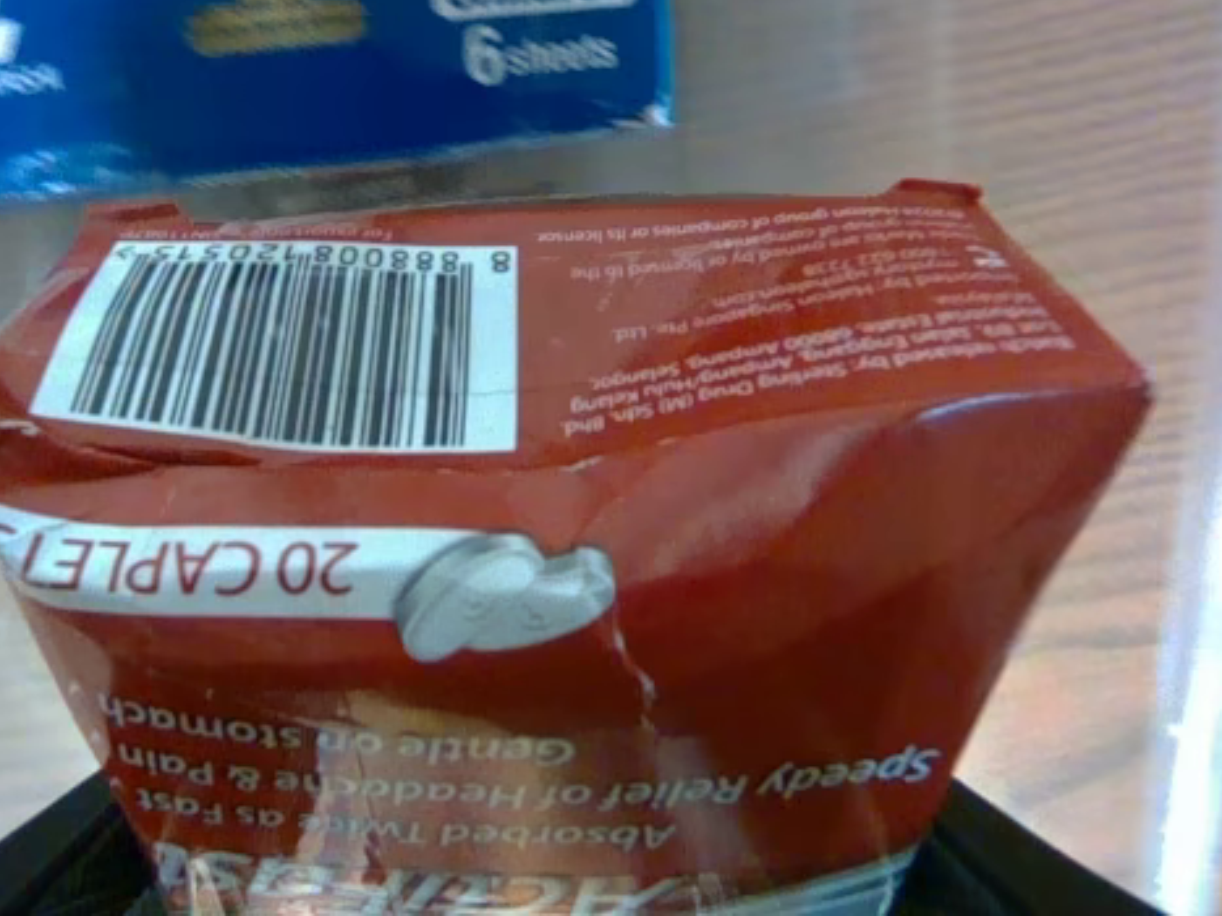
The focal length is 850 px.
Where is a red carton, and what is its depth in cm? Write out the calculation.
Pixel: (529, 514)
Endpoints: (7, 573), (1069, 541)
Size in pixels = √((1069 − 7)² + (573 − 541)²) = 1062 px
Real size ≈ 6.8 cm
Distance from the camera = focal length × real size ÷ size in pixels = 850 × 6.8 ÷ 1062 = 5.4 cm
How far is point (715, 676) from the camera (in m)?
0.053
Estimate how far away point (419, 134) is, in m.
0.107
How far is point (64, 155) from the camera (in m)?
0.103
